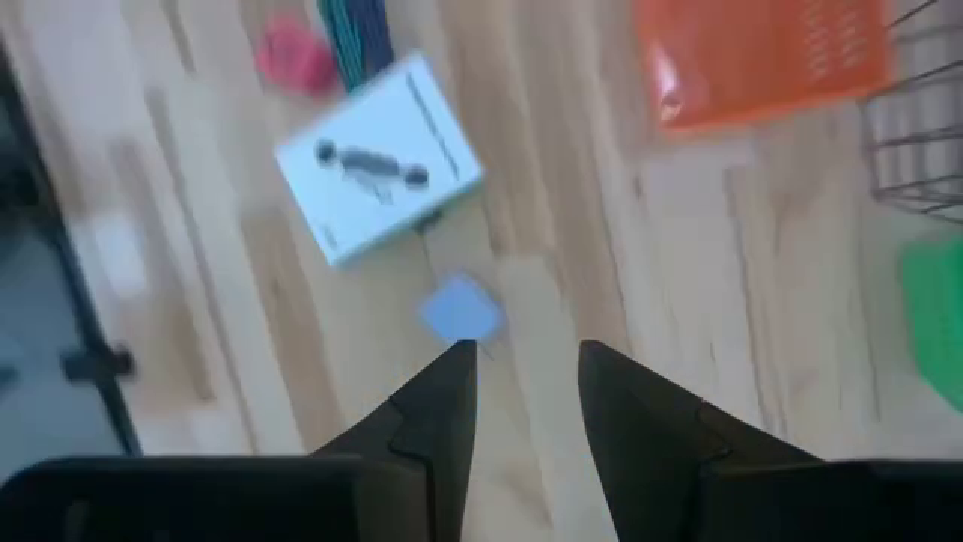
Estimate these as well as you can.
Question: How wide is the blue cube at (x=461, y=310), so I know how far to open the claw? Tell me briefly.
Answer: I'd estimate 0.046 meters.

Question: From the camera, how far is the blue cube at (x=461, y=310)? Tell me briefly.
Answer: Depth: 0.314 meters.

